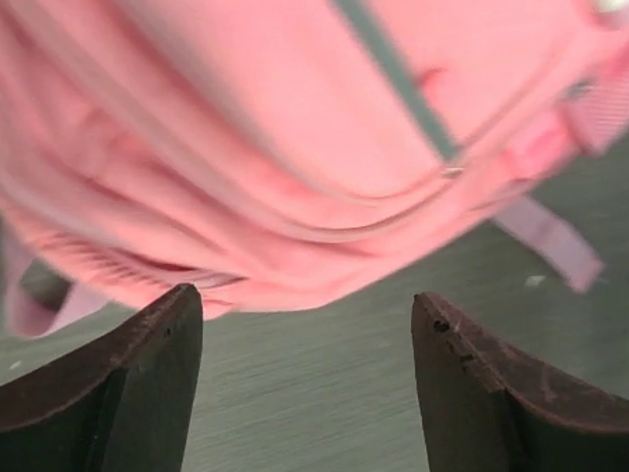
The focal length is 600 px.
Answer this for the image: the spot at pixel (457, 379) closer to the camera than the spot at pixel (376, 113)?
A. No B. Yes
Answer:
B
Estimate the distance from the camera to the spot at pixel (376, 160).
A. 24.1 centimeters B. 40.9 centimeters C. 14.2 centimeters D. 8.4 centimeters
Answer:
A
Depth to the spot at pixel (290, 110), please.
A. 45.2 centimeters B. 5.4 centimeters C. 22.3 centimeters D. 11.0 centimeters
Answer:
C
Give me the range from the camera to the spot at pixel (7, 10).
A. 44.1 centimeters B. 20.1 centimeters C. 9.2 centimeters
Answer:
B
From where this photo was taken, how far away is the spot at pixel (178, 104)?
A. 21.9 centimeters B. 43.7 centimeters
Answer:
A
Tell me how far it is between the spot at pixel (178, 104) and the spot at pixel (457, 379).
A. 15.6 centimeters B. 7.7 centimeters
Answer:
A
